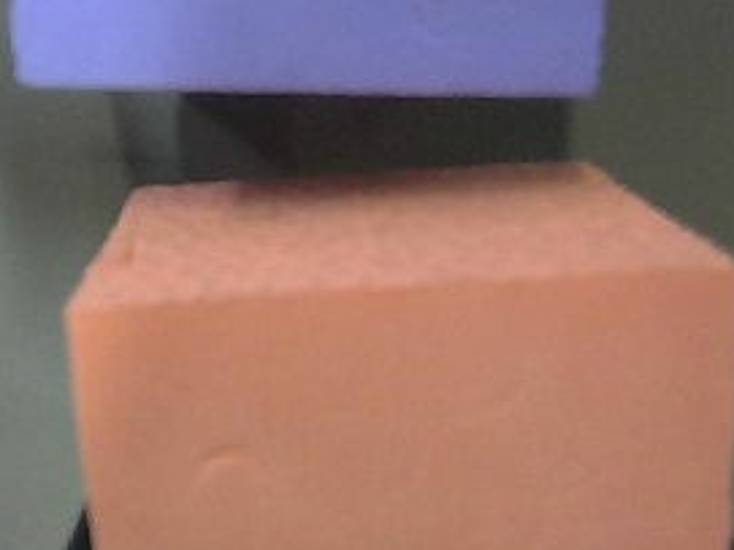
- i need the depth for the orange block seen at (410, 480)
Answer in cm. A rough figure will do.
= 12
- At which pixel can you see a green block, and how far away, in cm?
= no green block visible
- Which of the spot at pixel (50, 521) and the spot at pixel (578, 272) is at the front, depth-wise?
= spot at pixel (578, 272)
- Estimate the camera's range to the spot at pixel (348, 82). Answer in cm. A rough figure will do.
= 13
